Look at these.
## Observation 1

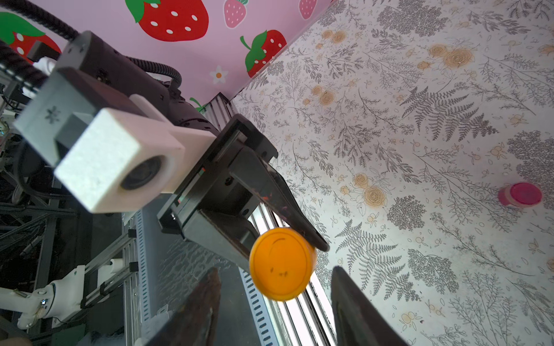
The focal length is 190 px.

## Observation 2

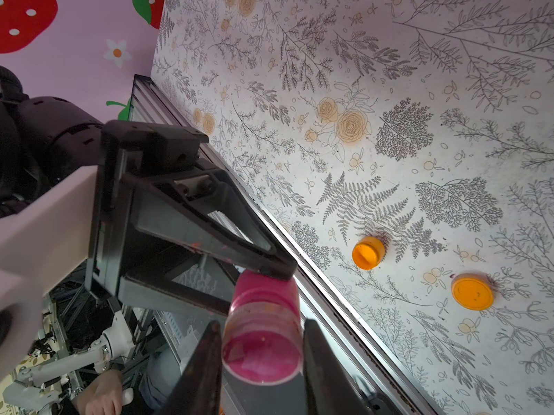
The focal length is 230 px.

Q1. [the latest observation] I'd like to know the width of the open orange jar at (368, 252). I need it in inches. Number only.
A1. 1.6

